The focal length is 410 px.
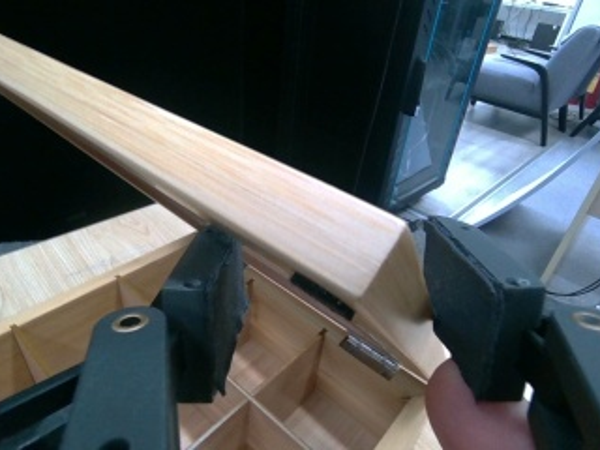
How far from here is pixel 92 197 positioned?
1231mm

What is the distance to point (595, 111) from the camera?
116.78 inches

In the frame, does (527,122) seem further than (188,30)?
Yes

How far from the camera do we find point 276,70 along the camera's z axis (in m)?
1.433

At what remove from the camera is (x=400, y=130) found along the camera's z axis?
140.9 cm

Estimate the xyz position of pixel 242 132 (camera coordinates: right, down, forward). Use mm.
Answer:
(-204, -331, 1455)

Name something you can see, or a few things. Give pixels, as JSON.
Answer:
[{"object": "raised wooden lid", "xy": [214, 188]}, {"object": "small metal hinge", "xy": [366, 347]}]

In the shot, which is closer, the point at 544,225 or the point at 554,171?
the point at 554,171

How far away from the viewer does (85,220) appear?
4.097 feet

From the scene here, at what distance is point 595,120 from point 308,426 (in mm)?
3645

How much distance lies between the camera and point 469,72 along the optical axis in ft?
5.970

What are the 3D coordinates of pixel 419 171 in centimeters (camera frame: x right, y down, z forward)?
(54.9, -24.6, 187.9)

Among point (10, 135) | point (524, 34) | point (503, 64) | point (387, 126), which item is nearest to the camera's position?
point (10, 135)

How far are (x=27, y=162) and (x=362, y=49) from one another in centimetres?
99.0

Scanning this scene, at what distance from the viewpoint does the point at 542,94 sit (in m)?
2.585

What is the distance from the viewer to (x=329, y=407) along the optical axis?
298mm

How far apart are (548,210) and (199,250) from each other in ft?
7.613

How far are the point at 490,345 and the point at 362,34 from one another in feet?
4.248
